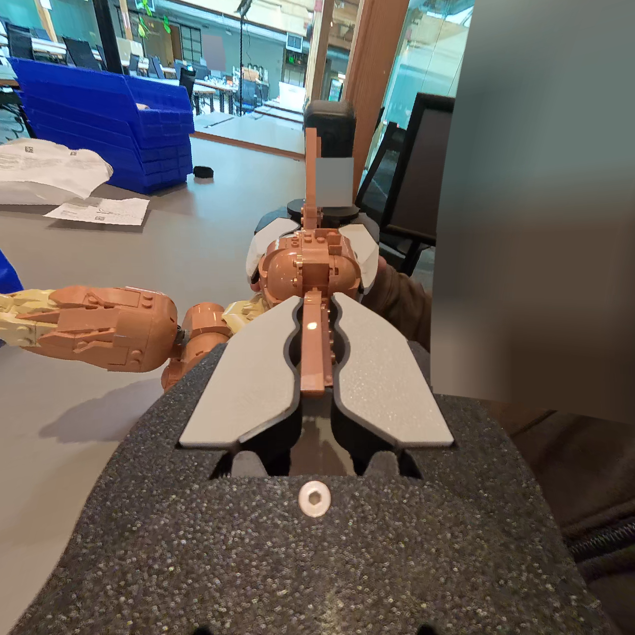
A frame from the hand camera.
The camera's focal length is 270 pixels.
From where this photo was taken, how far away is the grey table seen at [172, 247] in cm?
about 38.4 centimetres
From where this photo was taken, how far away is pixel [80, 614] in cm?
about 3.8 centimetres
From where this photo was taken, how far away is pixel [294, 371] in cm?
about 8.3 centimetres
From where this photo was taken, how far away is pixel [139, 231] in cm?
about 39.9 centimetres
From where this photo was taken, how far away is pixel [394, 34] in cm?
about 113.4 centimetres
From where this photo was taken, how far away is pixel [200, 151] in cm?
about 115.1 centimetres
Estimate the distance between the camera and pixel [124, 141]. (in cm)
about 61.3 centimetres
Could you estimate how far pixel [411, 534] is from the camera in cm?
about 4.5 centimetres
